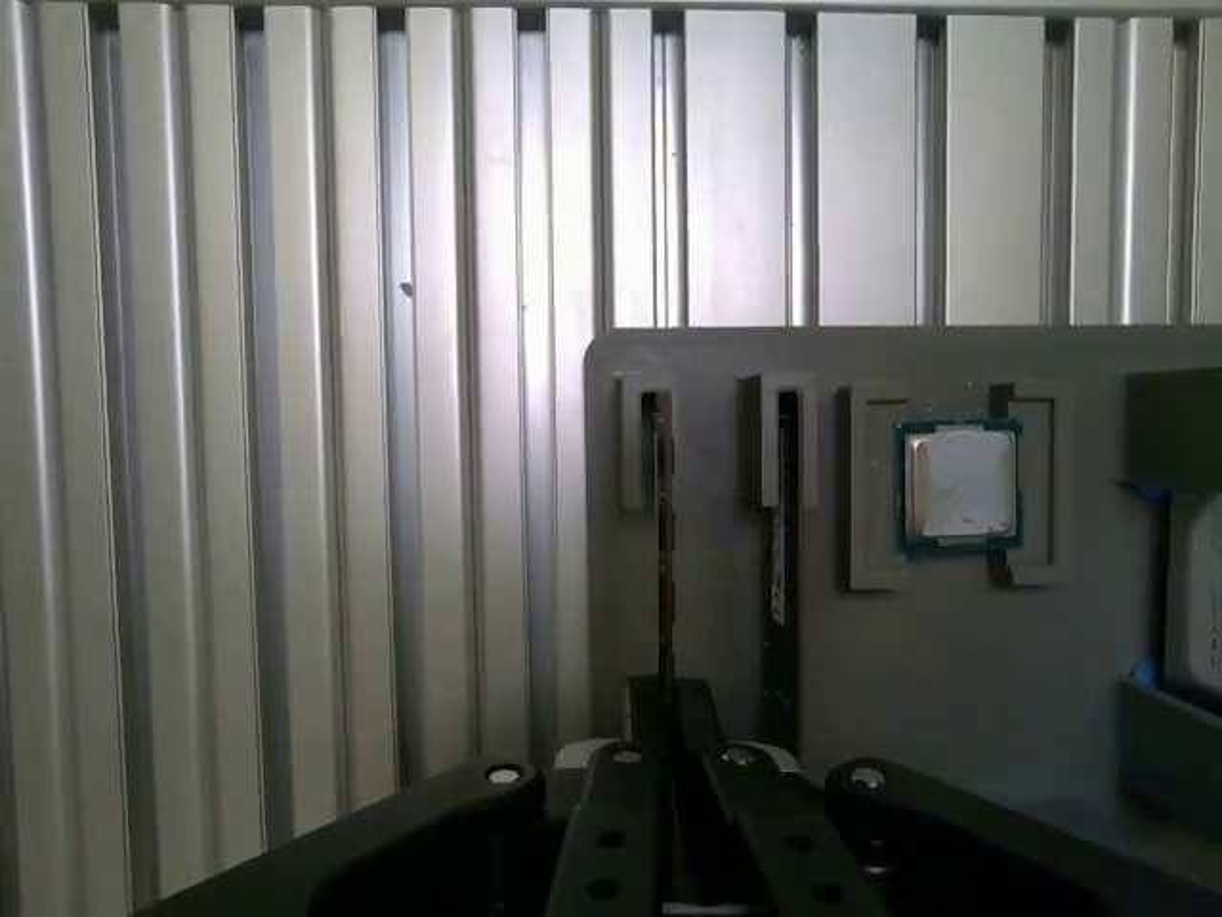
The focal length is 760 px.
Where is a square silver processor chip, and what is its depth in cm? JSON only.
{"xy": [961, 486], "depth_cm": 20.9}
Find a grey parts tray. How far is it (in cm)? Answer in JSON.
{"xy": [965, 667], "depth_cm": 22.5}
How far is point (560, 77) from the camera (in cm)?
21.6
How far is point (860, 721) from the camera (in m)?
0.22
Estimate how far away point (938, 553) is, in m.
0.22
